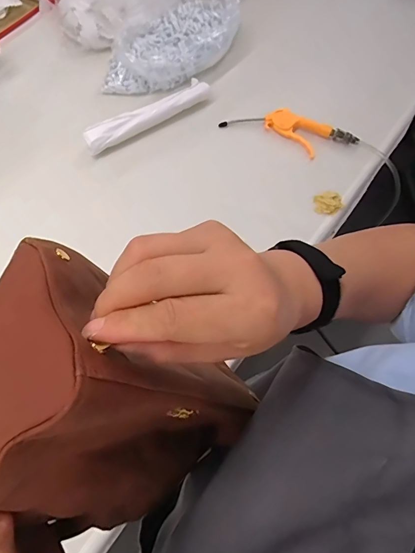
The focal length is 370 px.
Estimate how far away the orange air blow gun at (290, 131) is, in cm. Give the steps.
Opposite edges: (218, 125), (359, 142)
Actual size ≈ 30.5 cm
Size in the image = √((359 − 218)² + (142 − 125)²) = 142 px
Distance = focal length × actual size / size in the image = 370 × 30.5 / 142 = 79.5 cm
